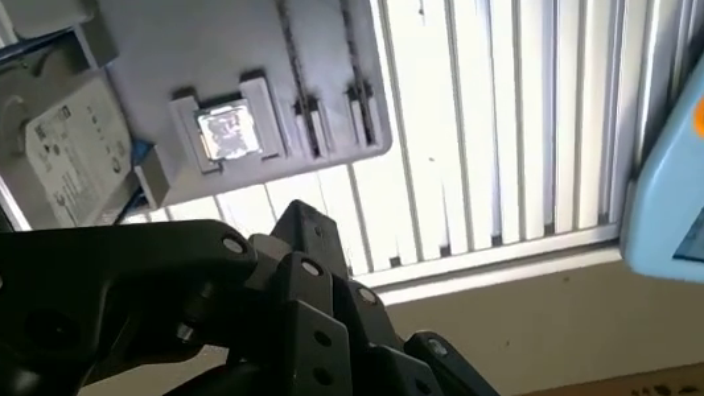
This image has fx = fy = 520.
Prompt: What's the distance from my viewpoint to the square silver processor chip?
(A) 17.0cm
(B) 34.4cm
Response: B

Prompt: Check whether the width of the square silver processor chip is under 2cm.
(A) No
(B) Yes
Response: A

